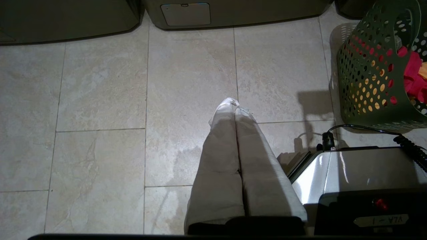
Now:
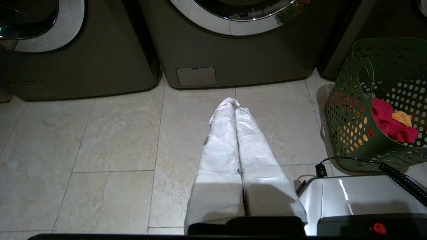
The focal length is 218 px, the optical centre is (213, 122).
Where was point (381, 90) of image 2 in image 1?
[408, 34]
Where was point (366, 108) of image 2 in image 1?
[396, 68]
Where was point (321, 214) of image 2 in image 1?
[324, 190]
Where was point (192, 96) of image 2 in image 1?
[183, 38]
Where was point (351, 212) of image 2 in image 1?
[356, 188]
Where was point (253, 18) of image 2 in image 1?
out of view
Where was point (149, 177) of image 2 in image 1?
[140, 136]
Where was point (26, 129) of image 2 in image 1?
out of view
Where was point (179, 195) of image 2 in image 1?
[173, 154]
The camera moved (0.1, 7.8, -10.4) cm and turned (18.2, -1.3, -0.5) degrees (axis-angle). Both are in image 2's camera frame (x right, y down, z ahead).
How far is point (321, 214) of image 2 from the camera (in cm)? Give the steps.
Same point in image 1: (324, 190)
Lens distortion: small
Without the rotation = (324, 190) rotated by (-18.2, 1.3, 0.5) degrees = (350, 281)
Disparity in y = 281 − 214 = 67 px
Pixels from centre = 281 − 122 = 159 px
Depth = (focal length × move down − pixels from centre × move ahead) / disparity = (218 × 7.8 − 159 × (-10.4)) / 67 = (1700.4 − (-1653.6)) / 67 = 3354 / 67 = 50.1 cm
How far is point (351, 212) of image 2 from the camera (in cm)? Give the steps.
Same point in image 1: (356, 188)
Lens distortion: small
Without the rotation = (356, 188) rotated by (-18.2, 1.3, 0.5) degrees = (388, 279)
Disparity in y = 279 − 212 = 67 px
Pixels from centre = 279 − 122 = 157 px
Depth = (focal length × move down − pixels from centre × move ahead) / disparity = (218 × 7.8 − 157 × (-10.4)) / 67 = (1700.4 − (-1632.8)) / 67 = 3333.2 / 67 = 49.7 cm
